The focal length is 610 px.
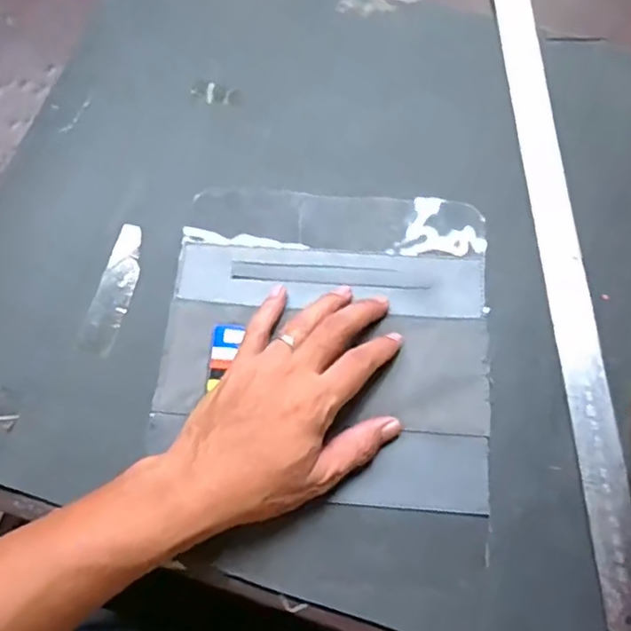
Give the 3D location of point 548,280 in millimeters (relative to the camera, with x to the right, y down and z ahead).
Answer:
(166, -25, 437)

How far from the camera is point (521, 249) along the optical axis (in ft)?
1.449

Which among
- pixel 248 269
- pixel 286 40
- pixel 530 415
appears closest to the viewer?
pixel 530 415

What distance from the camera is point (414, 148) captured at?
481 mm

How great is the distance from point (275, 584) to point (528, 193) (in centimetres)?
32.8

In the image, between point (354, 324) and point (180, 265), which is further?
point (180, 265)

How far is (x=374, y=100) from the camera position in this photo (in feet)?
1.628

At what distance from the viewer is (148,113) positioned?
493 millimetres

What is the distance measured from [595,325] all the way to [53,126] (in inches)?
17.29

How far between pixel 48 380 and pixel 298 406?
0.184 m

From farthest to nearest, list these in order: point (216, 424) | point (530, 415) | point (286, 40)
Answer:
point (286, 40)
point (530, 415)
point (216, 424)

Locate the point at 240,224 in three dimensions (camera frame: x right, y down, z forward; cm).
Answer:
(-5.6, -6.8, 45.5)

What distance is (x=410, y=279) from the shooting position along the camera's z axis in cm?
43.0

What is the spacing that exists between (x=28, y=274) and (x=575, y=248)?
39.9cm

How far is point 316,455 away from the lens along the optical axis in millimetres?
360

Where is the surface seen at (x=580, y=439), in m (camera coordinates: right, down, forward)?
(0.170, 0.080, 0.392)

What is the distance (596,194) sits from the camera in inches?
18.14

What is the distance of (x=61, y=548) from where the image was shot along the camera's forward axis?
0.316 m

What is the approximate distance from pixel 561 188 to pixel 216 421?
31.0 centimetres

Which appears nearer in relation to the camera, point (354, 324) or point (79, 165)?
point (354, 324)

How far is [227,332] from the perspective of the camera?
42.6 centimetres

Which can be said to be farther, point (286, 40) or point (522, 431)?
point (286, 40)

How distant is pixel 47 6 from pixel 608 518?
598mm
